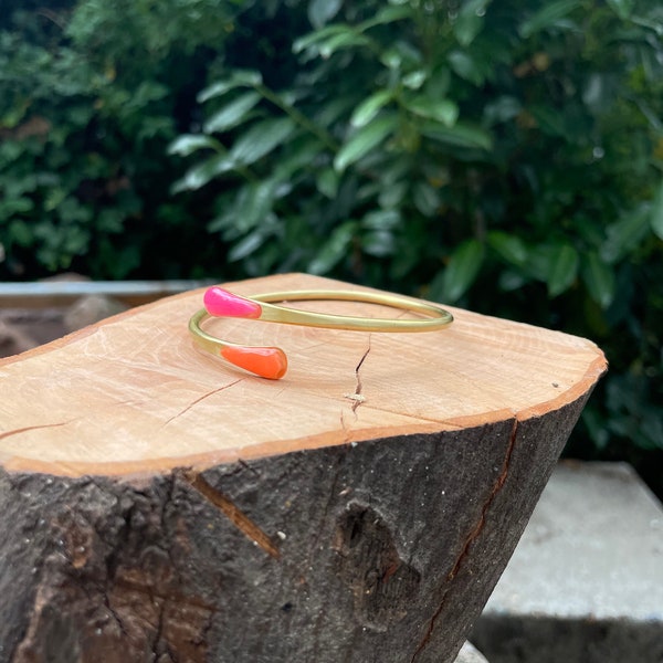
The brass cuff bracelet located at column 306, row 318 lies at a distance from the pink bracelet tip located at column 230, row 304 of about 2.1 cm.
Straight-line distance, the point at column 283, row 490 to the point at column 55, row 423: 4.9 cm.
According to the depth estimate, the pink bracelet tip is 29.1 cm from the camera.
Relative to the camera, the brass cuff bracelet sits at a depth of 28.3 cm.
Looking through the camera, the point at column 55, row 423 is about 24.2 cm away.
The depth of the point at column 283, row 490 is 23.6 cm.
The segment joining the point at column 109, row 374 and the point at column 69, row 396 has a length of 1.6 cm.
